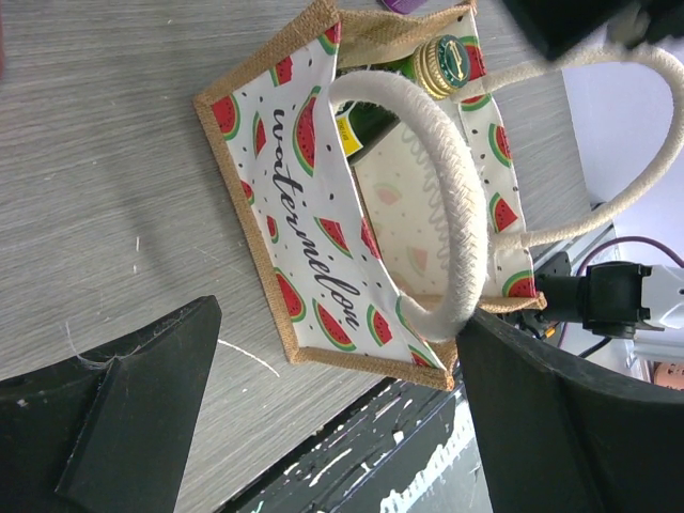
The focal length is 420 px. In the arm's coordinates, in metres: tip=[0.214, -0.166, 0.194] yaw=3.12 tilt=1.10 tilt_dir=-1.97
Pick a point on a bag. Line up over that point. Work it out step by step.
Bag: pixel (340, 310)
Spot straight below the gripper: (181, 299)
Gap right in the image ≈ 0.080 m
Gap up in the image ≈ -0.006 m
Image right, in the arm's axes = (cos(yaw), sin(yaw)) = (cos(3.12), sin(3.12)) = (-1.000, 0.022)
Image up, in the arm's axes = (-sin(yaw), cos(yaw)) = (-0.022, -1.000)
Move = gap right * image right + gap up * image up = 0.080 * (-1.000, 0.022) + (-0.006) * (-0.022, -1.000) = (-0.080, 0.008) m
New position = tip + move = (0.214, -0.166) + (-0.080, 0.008) = (0.134, -0.158) m
Distance to move = sqrt((-0.080)^2 + 0.008^2) = 0.080 m
Lined up before moving (within 0.02 m)? 0.080 >= 0.02, so no
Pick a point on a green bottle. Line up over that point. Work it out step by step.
Green bottle: pixel (438, 66)
Spot straight below the gripper: (181, 299)
Gap right in the image ≈ 0.059 m
Gap up in the image ≈ 0.111 m
Image right, in the arm's axes = (cos(yaw), sin(yaw)) = (cos(3.12), sin(3.12)) = (-1.000, 0.022)
Image up, in the arm's axes = (-sin(yaw), cos(yaw)) = (-0.022, -1.000)
Move = gap right * image right + gap up * image up = 0.059 * (-1.000, 0.022) + 0.111 * (-0.022, -1.000) = (-0.061, -0.110) m
New position = tip + move = (0.214, -0.166) + (-0.061, -0.110) = (0.153, -0.276) m
Distance to move = sqrt((-0.061)^2 + (-0.110)^2) = 0.126 m
Lined up before moving (within 0.02 m)? 0.126 >= 0.02, so no
